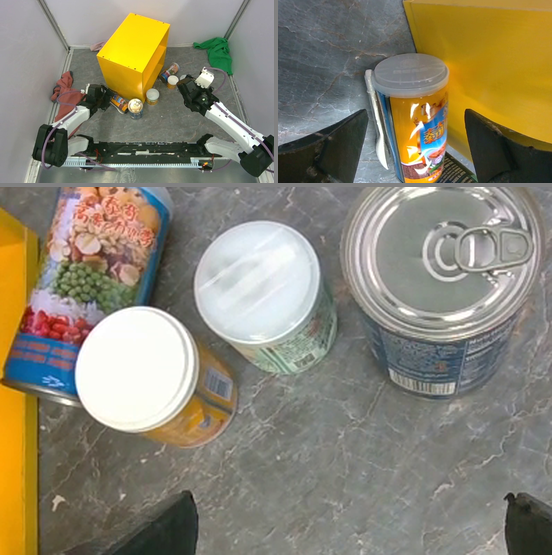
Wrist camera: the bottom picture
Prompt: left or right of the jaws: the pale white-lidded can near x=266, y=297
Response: left

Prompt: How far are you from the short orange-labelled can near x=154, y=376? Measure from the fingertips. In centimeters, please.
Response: 17.1

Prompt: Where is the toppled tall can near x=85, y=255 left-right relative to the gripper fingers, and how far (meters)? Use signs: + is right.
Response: -0.152

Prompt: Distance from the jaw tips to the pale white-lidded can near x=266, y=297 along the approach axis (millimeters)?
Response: 156

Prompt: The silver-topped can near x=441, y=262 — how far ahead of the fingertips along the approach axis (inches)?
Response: 4.9

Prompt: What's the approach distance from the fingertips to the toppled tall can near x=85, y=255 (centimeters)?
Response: 20.0

